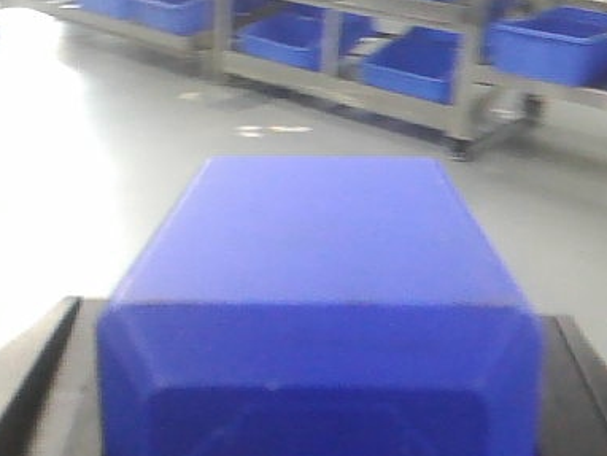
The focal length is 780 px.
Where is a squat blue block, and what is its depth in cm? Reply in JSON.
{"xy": [321, 228], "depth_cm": 10.2}
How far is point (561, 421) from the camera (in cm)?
9.1
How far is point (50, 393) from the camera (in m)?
0.097
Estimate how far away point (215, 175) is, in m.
0.125
